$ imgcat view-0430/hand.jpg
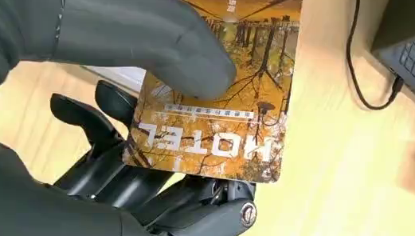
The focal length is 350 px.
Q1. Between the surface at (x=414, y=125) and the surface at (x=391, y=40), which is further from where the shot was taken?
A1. The farther one is the surface at (x=414, y=125).

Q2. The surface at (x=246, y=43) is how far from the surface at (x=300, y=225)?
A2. 334 mm

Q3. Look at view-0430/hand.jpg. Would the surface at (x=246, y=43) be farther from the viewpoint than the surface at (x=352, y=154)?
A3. no

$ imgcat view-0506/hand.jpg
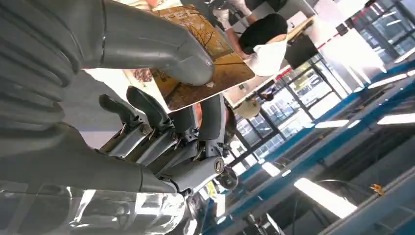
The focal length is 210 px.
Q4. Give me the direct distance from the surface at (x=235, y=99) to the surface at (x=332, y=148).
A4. Just about 1728 mm.

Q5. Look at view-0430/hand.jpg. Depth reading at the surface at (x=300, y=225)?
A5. I'd estimate 403 mm.

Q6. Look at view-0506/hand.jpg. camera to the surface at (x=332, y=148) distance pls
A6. I'd estimate 3105 mm.

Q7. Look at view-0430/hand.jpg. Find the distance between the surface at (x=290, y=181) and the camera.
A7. The depth is 386 mm.

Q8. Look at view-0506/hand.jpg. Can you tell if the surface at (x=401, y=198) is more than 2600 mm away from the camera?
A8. no

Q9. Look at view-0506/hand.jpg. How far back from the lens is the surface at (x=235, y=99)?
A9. 2571 mm or so.

